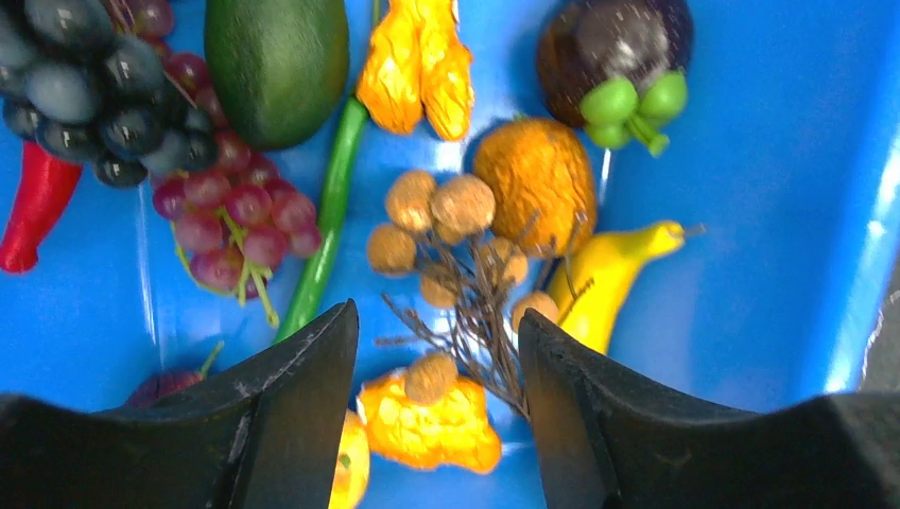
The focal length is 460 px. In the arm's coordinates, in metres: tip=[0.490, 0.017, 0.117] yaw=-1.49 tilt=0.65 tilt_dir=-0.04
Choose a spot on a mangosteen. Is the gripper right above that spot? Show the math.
Mangosteen: pixel (610, 53)
Where the gripper would land: (426, 270)
Offset right in the picture ≈ 0.068 m
Offset up in the picture ≈ 0.088 m
Picture right, in the arm's axes = (cos(yaw), sin(yaw)) = (cos(-1.49), sin(-1.49)) = (0.081, -0.997)
Picture up, in the arm's axes = (-sin(yaw), cos(yaw)) = (0.997, 0.081)
Move = offset right * picture right + offset up * picture up = 0.068 * (0.081, -0.997) + 0.088 * (0.997, 0.081) = (0.093, -0.061) m
Target = tip + move = (0.490, 0.017) + (0.093, -0.061) = (0.583, -0.044) m
Length of the move = sqrt(0.093^2 + (-0.061)^2) = 0.111 m
Lined up (within 0.02 m)? 0.111 >= 0.02, so no
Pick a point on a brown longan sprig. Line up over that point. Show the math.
Brown longan sprig: pixel (467, 265)
Where the gripper would land: (426, 270)
Offset right in the picture ≈ 0.019 m
Offset up in the picture ≈ 0.001 m
Picture right, in the arm's axes = (cos(yaw), sin(yaw)) = (cos(-1.49), sin(-1.49)) = (0.081, -0.997)
Picture up, in the arm's axes = (-sin(yaw), cos(yaw)) = (0.997, 0.081)
Move = offset right * picture right + offset up * picture up = 0.019 * (0.081, -0.997) + 0.001 * (0.997, 0.081) = (0.003, -0.019) m
Target = tip + move = (0.490, 0.017) + (0.003, -0.019) = (0.493, -0.002) m
Length of the move = sqrt(0.003^2 + (-0.019)^2) = 0.019 m
Lined up to begin with (within 0.02 m)? 0.019 < 0.02, so yes
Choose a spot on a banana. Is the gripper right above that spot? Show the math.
Banana: pixel (605, 270)
Where the gripper would land: (426, 270)
Offset right in the picture ≈ 0.082 m
Offset up in the picture ≈ -0.001 m
Picture right, in the arm's axes = (cos(yaw), sin(yaw)) = (cos(-1.49), sin(-1.49)) = (0.081, -0.997)
Picture up, in the arm's axes = (-sin(yaw), cos(yaw)) = (0.997, 0.081)
Move = offset right * picture right + offset up * picture up = 0.082 * (0.081, -0.997) + (-0.001) * (0.997, 0.081) = (0.006, -0.082) m
Target = tip + move = (0.490, 0.017) + (0.006, -0.082) = (0.496, -0.065) m
Length of the move = sqrt(0.006^2 + (-0.082)^2) = 0.082 m
Lined up (within 0.02 m)? 0.082 >= 0.02, so no
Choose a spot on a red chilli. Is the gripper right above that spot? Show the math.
Red chilli: pixel (37, 207)
Where the gripper would land: (426, 270)
Offset right in the picture ≈ -0.139 m
Offset up in the picture ≈ 0.033 m
Picture right, in the arm's axes = (cos(yaw), sin(yaw)) = (cos(-1.49), sin(-1.49)) = (0.081, -0.997)
Picture up, in the arm's axes = (-sin(yaw), cos(yaw)) = (0.997, 0.081)
Move = offset right * picture right + offset up * picture up = -0.139 * (0.081, -0.997) + 0.033 * (0.997, 0.081) = (0.022, 0.141) m
Target = tip + move = (0.490, 0.017) + (0.022, 0.141) = (0.512, 0.158) m
Length of the move = sqrt(0.022^2 + 0.141^2) = 0.143 m
Lined up (within 0.02 m)? 0.143 >= 0.02, so no
